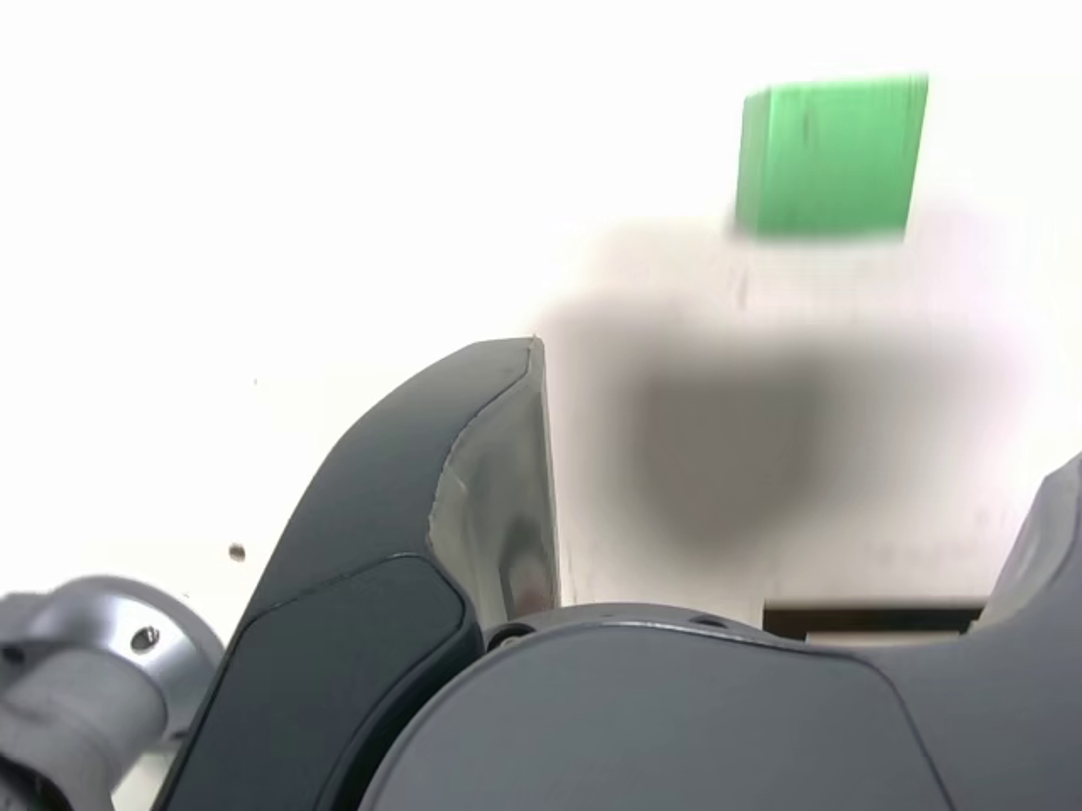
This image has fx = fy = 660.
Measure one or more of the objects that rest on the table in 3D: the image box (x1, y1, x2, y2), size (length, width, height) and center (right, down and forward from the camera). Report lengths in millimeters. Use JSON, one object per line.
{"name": "green block", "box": [735, 76, 928, 237], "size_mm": [42, 39, 40], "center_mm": [80, -73, 193]}

